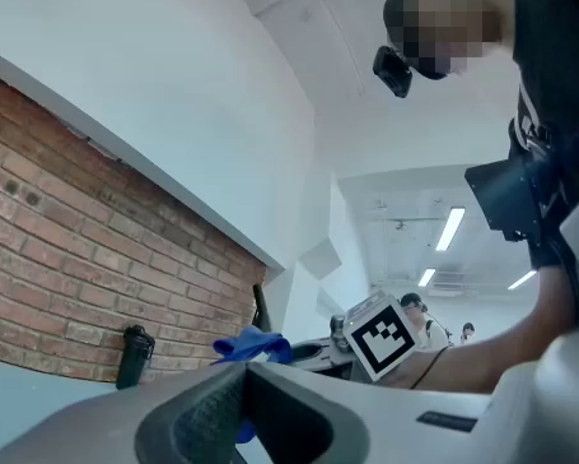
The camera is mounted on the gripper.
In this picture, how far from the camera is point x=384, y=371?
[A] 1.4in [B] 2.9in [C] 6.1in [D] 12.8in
C

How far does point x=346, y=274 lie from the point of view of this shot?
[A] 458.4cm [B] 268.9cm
B

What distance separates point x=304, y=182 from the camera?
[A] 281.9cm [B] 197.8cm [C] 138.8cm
C

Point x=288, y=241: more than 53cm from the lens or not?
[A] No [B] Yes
B

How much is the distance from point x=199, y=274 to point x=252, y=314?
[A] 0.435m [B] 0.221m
A

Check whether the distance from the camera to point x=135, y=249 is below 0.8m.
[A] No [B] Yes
B

